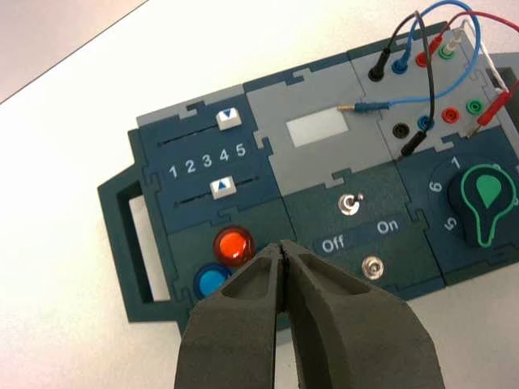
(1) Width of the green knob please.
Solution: About 4.4 cm
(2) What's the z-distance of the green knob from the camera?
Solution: About 26.2 cm
